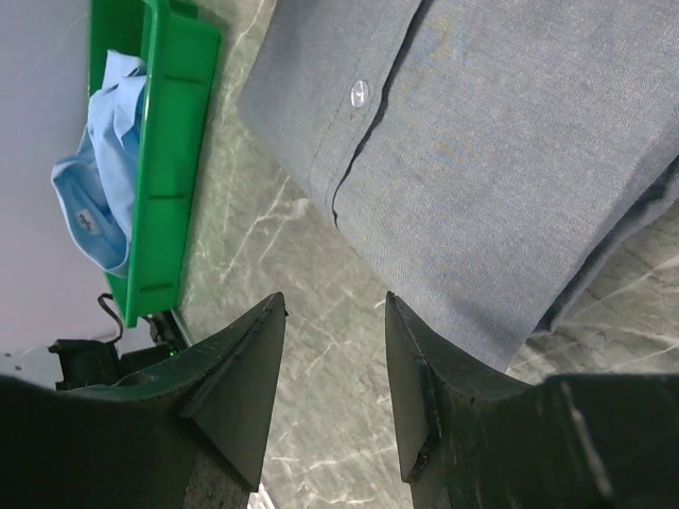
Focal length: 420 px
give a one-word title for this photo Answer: laundry
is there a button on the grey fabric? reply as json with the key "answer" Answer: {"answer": "yes"}
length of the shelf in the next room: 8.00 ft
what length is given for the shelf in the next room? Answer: 8.00 ft
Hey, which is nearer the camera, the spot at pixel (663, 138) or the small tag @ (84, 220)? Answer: The spot at pixel (663, 138)
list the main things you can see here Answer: grey garment, green bin, blue cloth, black gripper fingers, marbled surface
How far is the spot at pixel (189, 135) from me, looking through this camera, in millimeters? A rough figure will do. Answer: 418 mm
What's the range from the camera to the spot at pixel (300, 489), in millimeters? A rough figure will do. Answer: 353 mm
